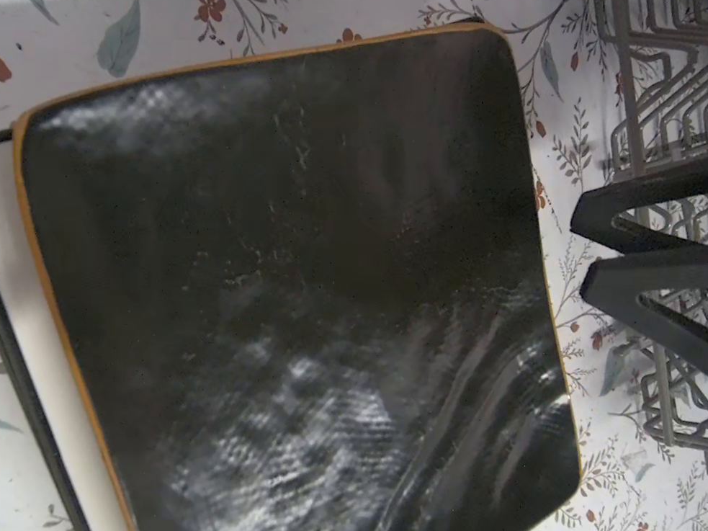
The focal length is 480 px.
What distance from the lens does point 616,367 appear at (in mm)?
368

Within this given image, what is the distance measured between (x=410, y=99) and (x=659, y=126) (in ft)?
0.887

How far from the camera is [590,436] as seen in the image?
1.144ft

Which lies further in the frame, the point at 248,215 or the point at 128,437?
the point at 248,215

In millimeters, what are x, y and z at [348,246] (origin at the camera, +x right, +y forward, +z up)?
(-4, 185, 6)

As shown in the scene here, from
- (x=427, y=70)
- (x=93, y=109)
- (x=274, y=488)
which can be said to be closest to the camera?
(x=93, y=109)

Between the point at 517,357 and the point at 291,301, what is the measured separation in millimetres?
116

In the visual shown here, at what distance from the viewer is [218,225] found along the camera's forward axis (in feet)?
0.495

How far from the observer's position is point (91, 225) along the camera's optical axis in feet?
0.403

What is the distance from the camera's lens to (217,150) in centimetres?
14.8

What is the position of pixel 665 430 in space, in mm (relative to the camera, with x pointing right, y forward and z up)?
(198, 376, -106)

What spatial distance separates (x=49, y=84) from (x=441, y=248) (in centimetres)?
16.0

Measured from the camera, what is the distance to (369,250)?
0.191 metres

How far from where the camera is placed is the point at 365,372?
0.605 feet

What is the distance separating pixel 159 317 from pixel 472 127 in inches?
5.82

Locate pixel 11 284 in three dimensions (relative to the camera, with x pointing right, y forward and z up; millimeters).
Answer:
(-92, 112, -4)

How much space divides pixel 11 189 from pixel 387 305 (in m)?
0.134

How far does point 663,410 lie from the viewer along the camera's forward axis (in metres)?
0.381

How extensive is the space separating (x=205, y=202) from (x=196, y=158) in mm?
13

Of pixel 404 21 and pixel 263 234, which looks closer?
pixel 263 234

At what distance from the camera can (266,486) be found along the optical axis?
0.154 m

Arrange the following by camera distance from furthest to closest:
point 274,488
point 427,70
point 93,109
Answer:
1. point 427,70
2. point 274,488
3. point 93,109

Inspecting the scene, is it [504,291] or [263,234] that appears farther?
[504,291]
